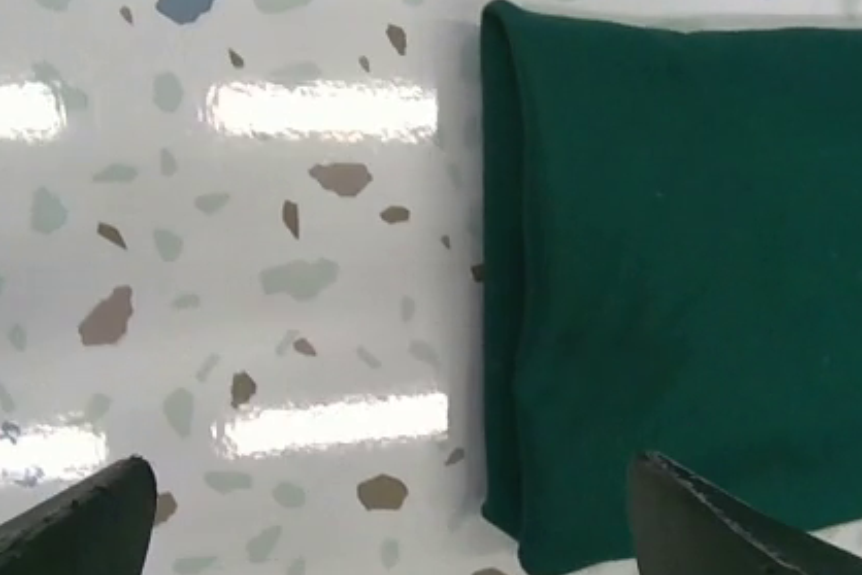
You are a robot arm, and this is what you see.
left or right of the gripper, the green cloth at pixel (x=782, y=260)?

right

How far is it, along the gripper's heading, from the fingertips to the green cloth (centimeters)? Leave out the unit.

16.1

